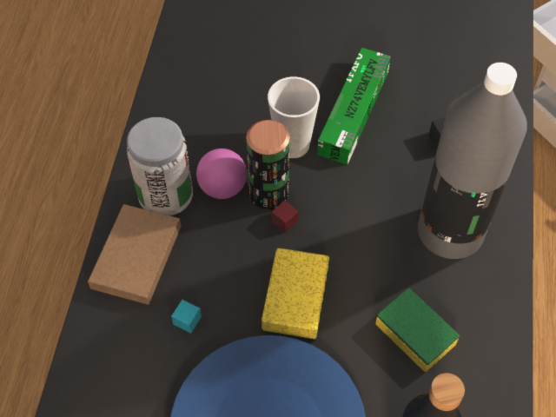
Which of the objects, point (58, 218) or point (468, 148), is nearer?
point (468, 148)

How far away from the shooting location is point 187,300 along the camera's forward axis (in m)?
1.105

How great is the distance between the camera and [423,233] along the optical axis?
3.722 ft

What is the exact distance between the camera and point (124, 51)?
2285 mm

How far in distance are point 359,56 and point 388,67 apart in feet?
0.168

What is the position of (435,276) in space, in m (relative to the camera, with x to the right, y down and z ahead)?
(0.201, 0.087, 1.122)

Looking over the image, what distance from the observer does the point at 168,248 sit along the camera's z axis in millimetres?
1129

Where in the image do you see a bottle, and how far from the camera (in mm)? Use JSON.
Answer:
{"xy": [472, 165], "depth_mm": 963}

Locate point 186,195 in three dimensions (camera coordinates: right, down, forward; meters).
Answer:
(-0.120, -0.017, 1.153)

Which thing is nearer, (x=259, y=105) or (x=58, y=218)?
(x=259, y=105)

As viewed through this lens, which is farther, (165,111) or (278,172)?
(165,111)

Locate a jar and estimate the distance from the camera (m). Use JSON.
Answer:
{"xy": [160, 166], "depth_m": 1.074}

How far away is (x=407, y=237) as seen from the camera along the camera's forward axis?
1153mm

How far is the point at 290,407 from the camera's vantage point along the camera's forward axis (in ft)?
3.366

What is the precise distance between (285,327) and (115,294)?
222mm

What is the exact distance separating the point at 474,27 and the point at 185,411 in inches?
29.11

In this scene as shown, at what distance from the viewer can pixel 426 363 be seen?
103.3cm

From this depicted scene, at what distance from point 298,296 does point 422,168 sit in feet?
0.911

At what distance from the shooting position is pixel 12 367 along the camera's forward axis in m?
1.821
